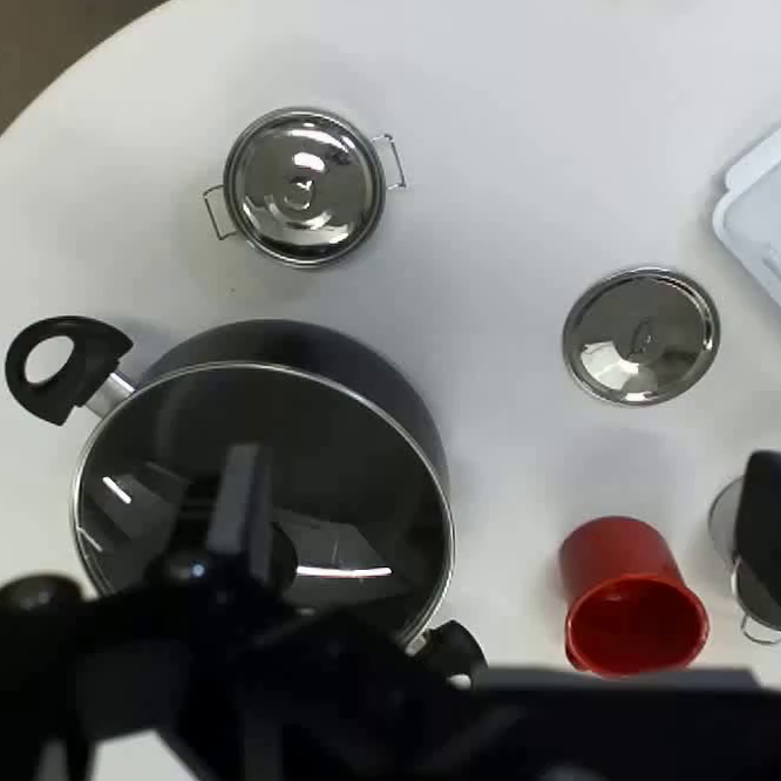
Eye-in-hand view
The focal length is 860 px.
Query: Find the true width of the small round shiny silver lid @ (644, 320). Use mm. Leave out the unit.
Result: 97
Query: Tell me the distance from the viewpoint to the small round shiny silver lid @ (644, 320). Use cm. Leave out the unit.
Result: 55.8
